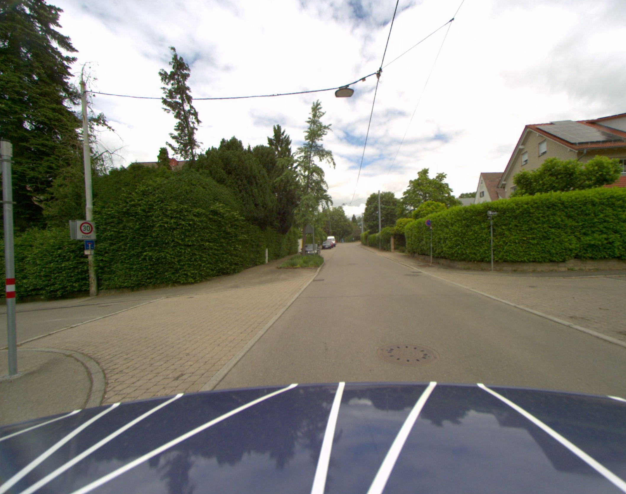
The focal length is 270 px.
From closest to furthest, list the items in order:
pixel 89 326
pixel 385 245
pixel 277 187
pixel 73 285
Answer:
1. pixel 89 326
2. pixel 73 285
3. pixel 277 187
4. pixel 385 245

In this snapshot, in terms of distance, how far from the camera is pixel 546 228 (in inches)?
406

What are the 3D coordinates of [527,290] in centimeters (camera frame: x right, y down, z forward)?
(684, 139, 782)

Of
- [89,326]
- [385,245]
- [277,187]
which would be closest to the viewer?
[89,326]

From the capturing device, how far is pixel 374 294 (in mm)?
8261

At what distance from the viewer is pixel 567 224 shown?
10.1 m

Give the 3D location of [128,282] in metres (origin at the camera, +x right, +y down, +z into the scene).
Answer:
(-8.12, 1.59, 13.11)

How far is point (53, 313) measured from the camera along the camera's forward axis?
11392mm

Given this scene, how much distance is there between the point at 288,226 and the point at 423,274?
50.2 feet

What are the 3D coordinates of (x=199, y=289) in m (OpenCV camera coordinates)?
(-5.03, 1.92, 12.97)

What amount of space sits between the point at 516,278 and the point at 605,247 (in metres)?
4.13

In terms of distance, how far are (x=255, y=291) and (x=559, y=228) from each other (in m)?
12.9

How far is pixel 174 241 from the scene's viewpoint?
13131 millimetres

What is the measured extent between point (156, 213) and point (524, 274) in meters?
16.4

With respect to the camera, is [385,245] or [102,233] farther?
[385,245]

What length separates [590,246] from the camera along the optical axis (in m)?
9.89

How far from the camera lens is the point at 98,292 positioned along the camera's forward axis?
529 inches

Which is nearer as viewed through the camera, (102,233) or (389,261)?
(102,233)

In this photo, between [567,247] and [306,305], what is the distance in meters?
11.1

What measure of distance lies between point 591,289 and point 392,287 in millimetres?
6086

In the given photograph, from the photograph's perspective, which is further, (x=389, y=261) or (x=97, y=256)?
(x=389, y=261)

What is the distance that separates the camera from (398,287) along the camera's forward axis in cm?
923

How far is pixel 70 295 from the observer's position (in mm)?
13412
